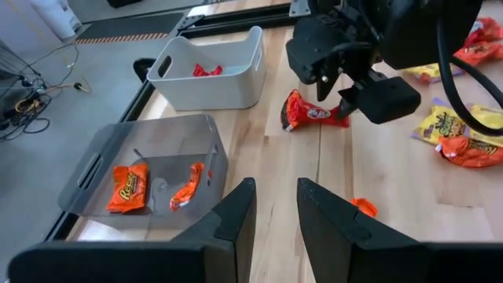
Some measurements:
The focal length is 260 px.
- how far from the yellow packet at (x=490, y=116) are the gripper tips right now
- around 35.7 cm
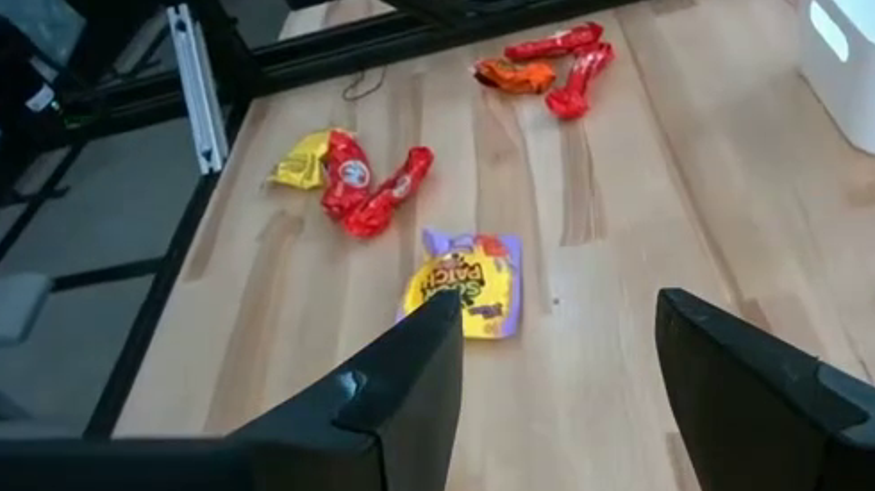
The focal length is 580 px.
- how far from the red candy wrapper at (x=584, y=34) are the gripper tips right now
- around 43.2 cm
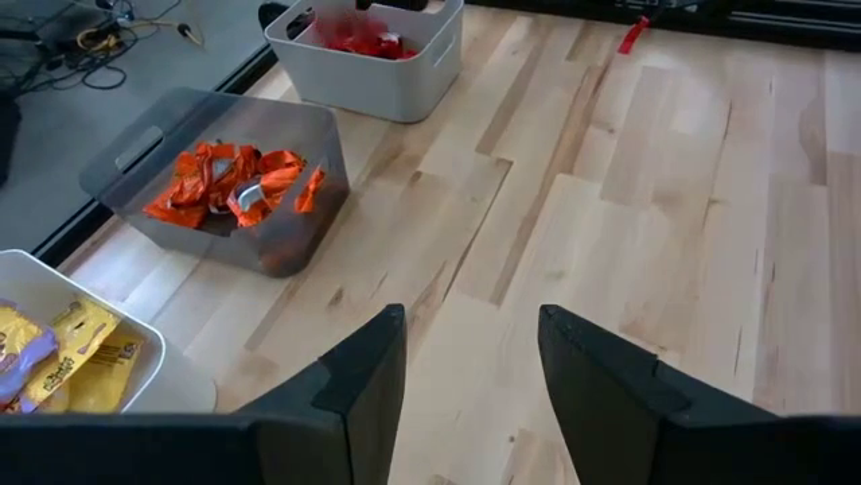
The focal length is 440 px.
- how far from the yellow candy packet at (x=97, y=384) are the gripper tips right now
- around 34.7 cm
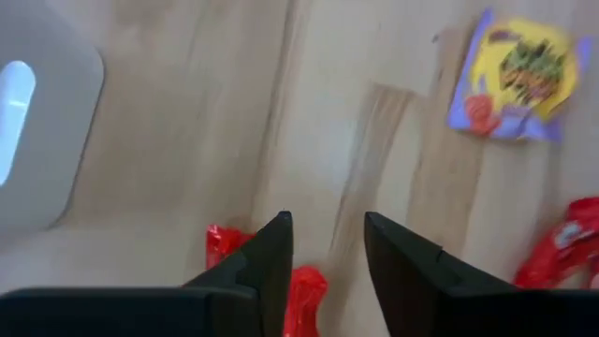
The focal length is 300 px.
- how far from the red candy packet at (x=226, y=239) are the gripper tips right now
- around 9.5 cm
